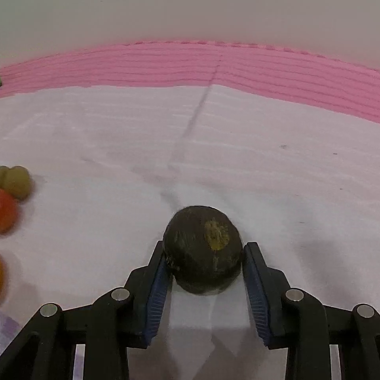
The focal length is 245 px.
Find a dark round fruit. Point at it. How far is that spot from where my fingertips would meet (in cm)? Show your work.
Where the fingertips would meet: at (208, 253), depth ≈ 12.9 cm
Dark round fruit: at (203, 250), depth ≈ 10.0 cm
Ahead = object depth − fingertip depth = 10.0 − 12.9 = -2.9 cm
Right of the fingertips ≈ -0.3 cm
Down from the fingertips ≈ -0.9 cm
Distance = √(ahead² + right² + down²) = √((-2.9)² + (-0.3)² + (-0.9)²) = 3.1 cm
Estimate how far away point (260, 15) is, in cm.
28.5
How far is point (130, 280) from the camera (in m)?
0.09
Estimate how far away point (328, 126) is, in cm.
20.1
